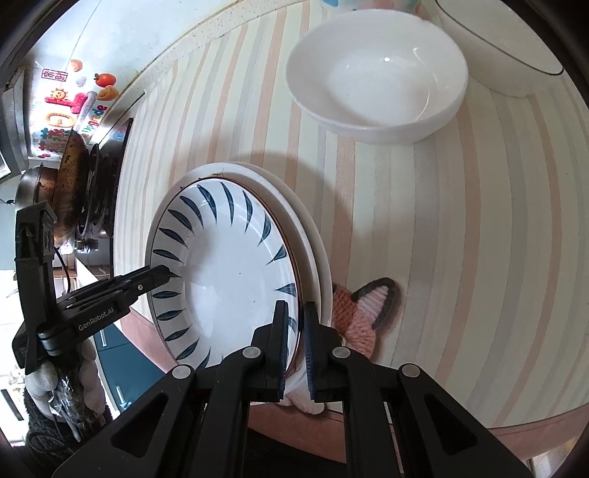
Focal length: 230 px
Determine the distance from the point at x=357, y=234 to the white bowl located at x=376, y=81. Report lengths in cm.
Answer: I get 12.8 cm.
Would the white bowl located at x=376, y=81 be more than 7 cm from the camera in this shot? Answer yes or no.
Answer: Yes.
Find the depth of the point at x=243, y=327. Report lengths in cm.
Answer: It's roughly 16.4 cm from the lens.
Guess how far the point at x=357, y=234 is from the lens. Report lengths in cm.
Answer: 15.3 cm from the camera.
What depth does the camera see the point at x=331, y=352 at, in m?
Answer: Estimated at 0.078 m.
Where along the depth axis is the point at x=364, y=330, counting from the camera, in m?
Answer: Roughly 0.152 m.
